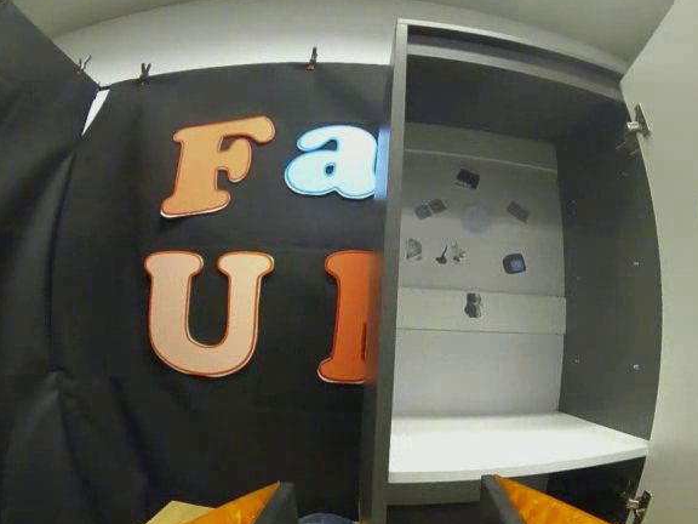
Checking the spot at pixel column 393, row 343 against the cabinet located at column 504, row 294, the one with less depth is the spot at pixel column 393, row 343.
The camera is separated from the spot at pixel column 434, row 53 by 42 centimetres.
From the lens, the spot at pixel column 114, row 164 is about 86 centimetres away.
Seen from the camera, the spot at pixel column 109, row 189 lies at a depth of 85 centimetres.
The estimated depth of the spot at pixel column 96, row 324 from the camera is 79 centimetres.
